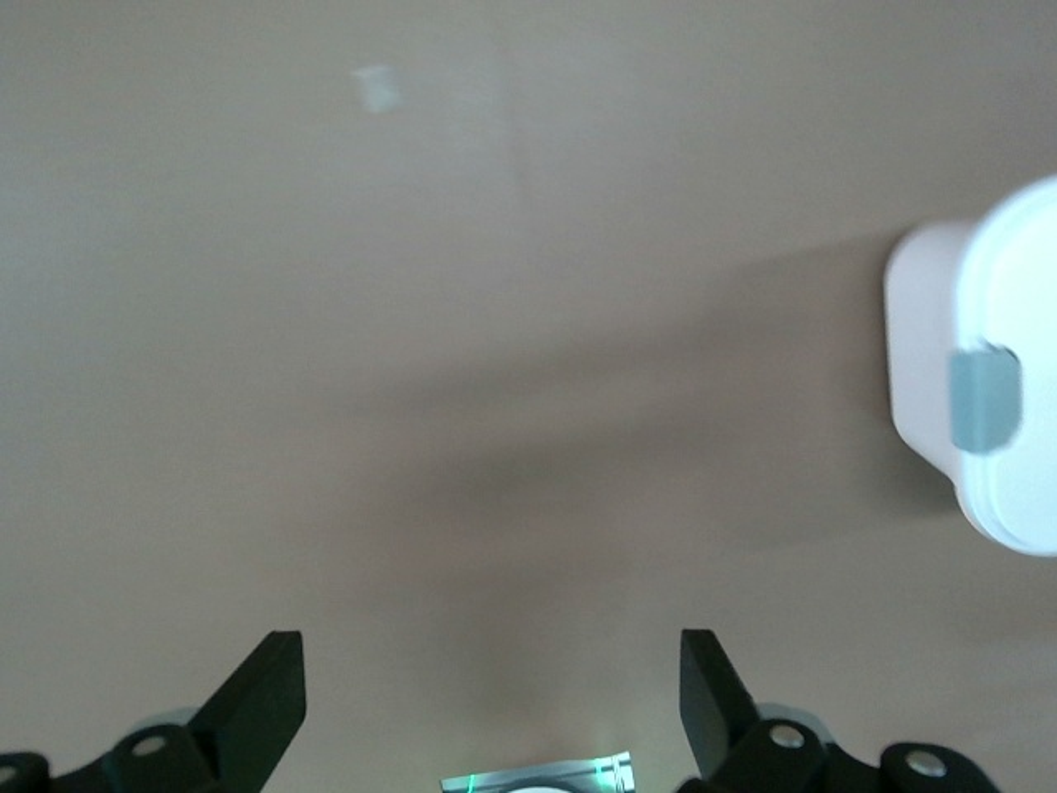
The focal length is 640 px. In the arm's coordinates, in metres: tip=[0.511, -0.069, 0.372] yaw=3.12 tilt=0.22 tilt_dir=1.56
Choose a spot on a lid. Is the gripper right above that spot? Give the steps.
Lid: at (1003, 367)
Going straight down, the gripper lands at: (518, 343)
Gap right in the image ≈ 0.296 m
Gap up in the image ≈ 0.009 m (measured parallel to the ground, though from here the point appears below the landing spot)
Image right, in the arm's axes = (cos(yaw), sin(yaw)) = (cos(3.12), sin(3.12)) = (-1.000, 0.022)
Image up, in the arm's axes = (-sin(yaw), cos(yaw)) = (-0.022, -1.000)
Move = gap right × image right + gap up × image up = 0.296 × (-1.000, 0.022) + 0.009 × (-0.022, -1.000) = (-0.296, -0.002) m
Goal = tip + move = (0.511, -0.069) + (-0.296, -0.002) = (0.215, -0.071) m
Distance to move = √((-0.296)² + (-0.002)²) = 0.296 m
Lined up (within 0.02 m)? 0.296 ≥ 0.02, so no
